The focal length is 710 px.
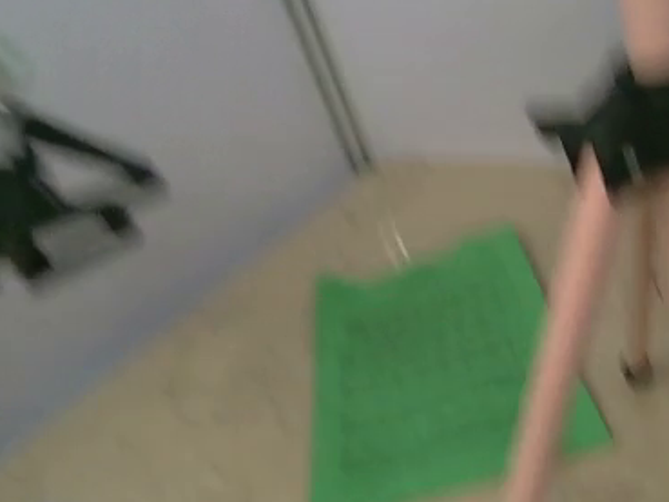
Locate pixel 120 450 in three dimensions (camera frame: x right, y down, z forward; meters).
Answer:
(-0.191, 0.180, 0.644)

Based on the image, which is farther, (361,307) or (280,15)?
(280,15)

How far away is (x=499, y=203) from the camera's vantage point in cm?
75.3

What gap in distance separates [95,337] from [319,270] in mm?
262

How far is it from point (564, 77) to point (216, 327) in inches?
17.50

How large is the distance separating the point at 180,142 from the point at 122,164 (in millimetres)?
463

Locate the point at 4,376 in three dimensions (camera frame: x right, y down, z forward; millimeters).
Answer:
(-338, 130, 753)

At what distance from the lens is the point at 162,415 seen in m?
0.662

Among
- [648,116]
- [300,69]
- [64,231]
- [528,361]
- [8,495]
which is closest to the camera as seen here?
[648,116]

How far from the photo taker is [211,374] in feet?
2.265

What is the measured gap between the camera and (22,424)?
2.524 ft

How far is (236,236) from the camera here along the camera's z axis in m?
0.909

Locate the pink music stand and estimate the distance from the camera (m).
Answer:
[666,236], 0.222 m

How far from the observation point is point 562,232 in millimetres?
661

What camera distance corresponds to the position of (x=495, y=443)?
47.3cm

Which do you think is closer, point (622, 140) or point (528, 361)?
point (622, 140)

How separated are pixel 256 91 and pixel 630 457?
0.648 metres

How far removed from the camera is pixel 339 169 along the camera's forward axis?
1005 mm
